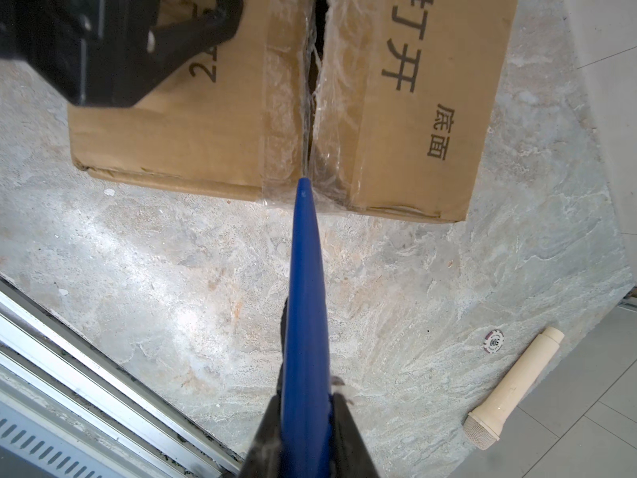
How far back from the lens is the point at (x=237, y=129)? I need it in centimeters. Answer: 12.9 cm
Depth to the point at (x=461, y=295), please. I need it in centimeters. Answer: 43.2 cm
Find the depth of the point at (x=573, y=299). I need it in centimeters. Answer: 51.9 cm
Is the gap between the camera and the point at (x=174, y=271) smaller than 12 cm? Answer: no
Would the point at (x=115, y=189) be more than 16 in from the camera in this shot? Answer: no
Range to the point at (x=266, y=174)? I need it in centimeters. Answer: 13.6 cm
